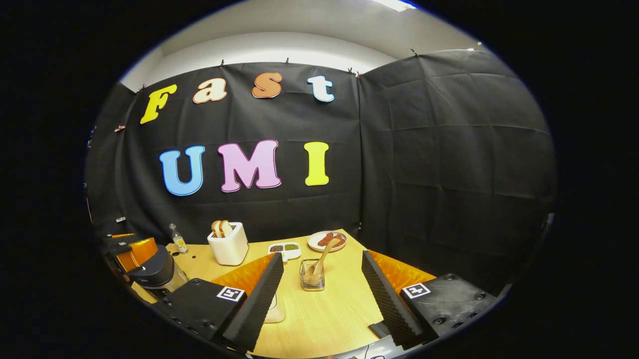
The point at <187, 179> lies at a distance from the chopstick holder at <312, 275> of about 857 mm.
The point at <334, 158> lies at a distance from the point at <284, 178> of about 356 mm.
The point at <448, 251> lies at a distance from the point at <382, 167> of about 751 mm.
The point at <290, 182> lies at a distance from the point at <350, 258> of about 582 mm.
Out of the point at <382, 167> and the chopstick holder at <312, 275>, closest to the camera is the chopstick holder at <312, 275>.
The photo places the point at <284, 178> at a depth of 916 mm.
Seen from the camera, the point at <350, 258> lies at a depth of 589 mm.
